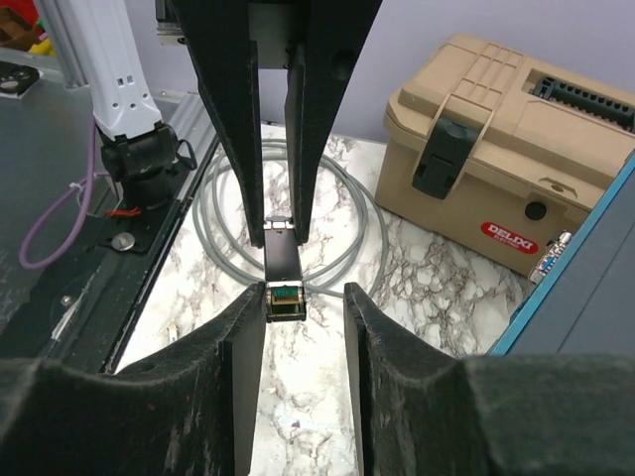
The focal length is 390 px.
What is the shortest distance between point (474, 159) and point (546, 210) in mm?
110

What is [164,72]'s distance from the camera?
0.741 meters

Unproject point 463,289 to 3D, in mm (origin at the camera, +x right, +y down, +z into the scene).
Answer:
(205, 69, 555)

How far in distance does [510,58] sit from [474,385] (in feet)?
2.065

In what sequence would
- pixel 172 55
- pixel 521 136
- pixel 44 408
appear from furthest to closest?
1. pixel 172 55
2. pixel 521 136
3. pixel 44 408

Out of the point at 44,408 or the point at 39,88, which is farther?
the point at 39,88

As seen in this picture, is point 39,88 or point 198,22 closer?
point 198,22

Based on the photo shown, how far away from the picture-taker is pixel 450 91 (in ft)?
1.526

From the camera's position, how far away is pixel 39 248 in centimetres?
51.1

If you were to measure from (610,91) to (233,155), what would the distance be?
589 millimetres

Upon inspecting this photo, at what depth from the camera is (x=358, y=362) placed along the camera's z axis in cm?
9.0

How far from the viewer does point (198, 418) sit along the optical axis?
6.8 centimetres

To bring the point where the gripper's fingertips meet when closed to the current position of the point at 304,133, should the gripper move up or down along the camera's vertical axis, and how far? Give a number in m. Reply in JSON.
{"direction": "up", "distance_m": 0.057}

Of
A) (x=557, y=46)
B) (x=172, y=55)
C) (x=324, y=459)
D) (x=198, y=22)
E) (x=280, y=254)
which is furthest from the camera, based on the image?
(x=172, y=55)

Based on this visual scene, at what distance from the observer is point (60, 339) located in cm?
44.2

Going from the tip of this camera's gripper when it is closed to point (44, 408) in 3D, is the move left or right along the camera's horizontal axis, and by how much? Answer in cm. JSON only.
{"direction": "left", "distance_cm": 2.0}

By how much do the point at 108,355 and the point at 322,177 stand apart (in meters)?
0.411

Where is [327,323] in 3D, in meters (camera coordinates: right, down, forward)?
(0.009, 0.106, 0.497)

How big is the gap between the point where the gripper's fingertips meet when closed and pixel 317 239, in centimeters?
43.2

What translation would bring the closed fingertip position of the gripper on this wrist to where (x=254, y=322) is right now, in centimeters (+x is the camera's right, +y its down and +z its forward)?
(-1.4, 0.6, -3.0)

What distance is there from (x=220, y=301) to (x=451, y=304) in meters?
0.312

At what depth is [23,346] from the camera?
431mm

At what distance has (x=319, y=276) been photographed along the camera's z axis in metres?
0.541

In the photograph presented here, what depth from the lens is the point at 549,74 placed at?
0.525 m

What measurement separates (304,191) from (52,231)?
20.72 inches

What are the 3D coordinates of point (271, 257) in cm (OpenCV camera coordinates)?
(-1.9, 0.6, 14.8)

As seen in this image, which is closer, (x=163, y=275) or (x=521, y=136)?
(x=521, y=136)
